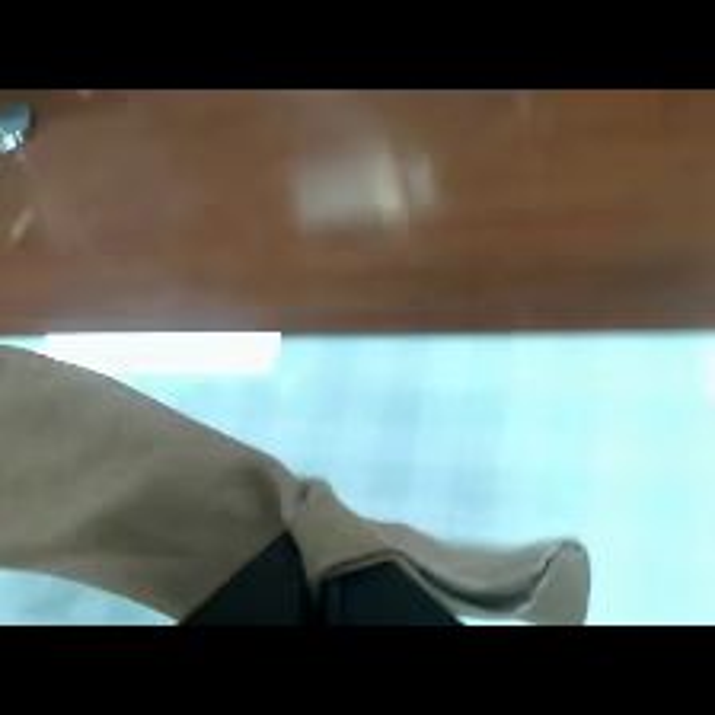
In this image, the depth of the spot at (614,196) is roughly 769 mm.
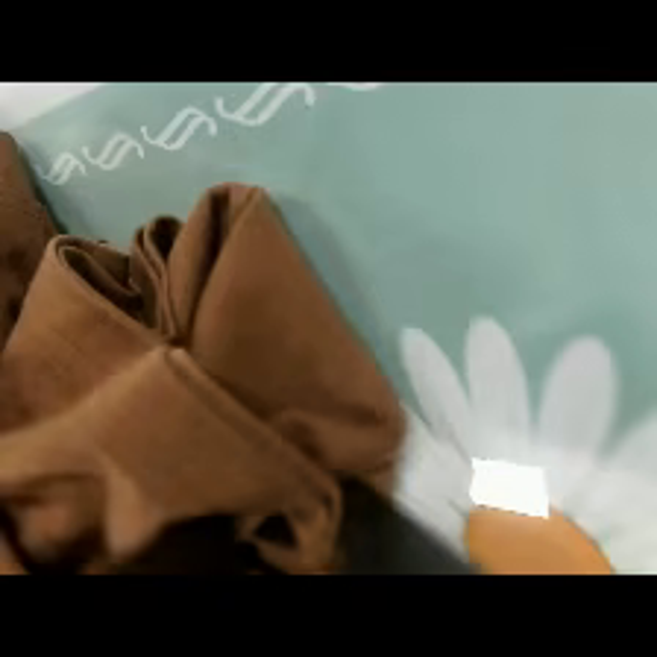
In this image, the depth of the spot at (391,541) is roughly 156 mm.
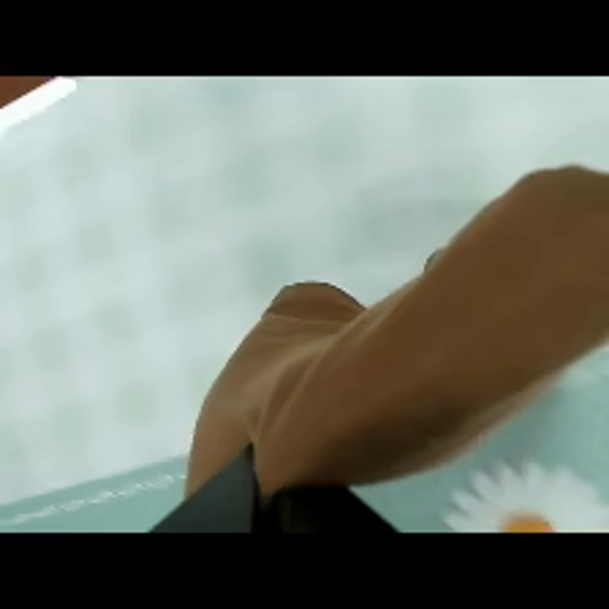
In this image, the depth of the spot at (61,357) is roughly 627 mm.
